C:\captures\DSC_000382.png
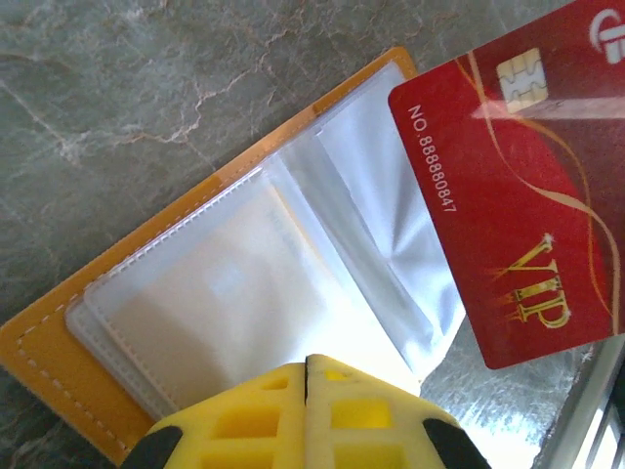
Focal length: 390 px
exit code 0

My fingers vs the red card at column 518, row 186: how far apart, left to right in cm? 4.8 centimetres to the right.
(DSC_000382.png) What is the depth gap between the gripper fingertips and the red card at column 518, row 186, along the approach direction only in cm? Around 1.8 centimetres.
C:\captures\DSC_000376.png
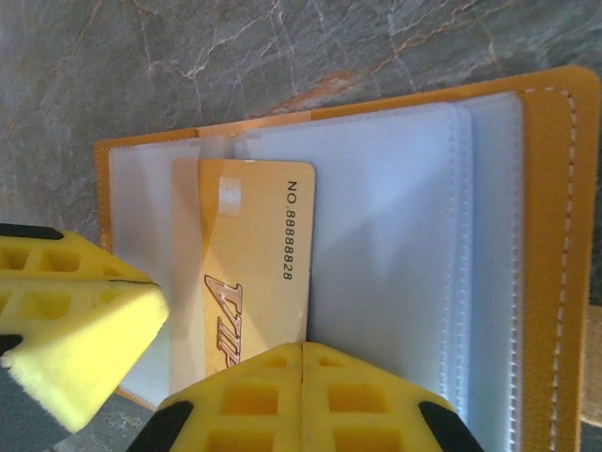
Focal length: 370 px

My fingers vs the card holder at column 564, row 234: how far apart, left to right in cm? 4.6 centimetres to the right.
